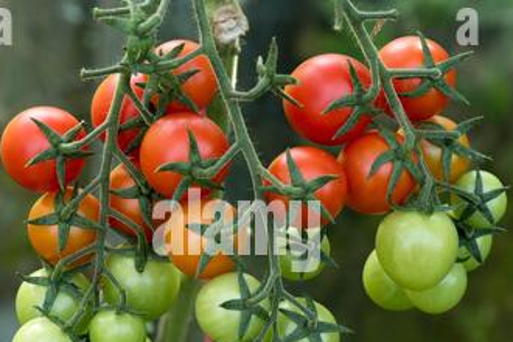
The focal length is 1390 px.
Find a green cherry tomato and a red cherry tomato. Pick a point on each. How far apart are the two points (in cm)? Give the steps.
Green cherry tomato: pixel (417, 247), depth ≈ 45.6 cm
Red cherry tomato: pixel (36, 143), depth ≈ 47.4 cm
Offset in the image plane ≈ 13.2 cm
Depth offset = 47.4 − 45.6 = 1.8 cm
Distance = √(offset in the image plane² + depth offset²) = √(13.2² + 1.8²) = 13.3 cm
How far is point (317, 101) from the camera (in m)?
0.467
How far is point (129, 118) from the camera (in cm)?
47.8
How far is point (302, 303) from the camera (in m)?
0.457
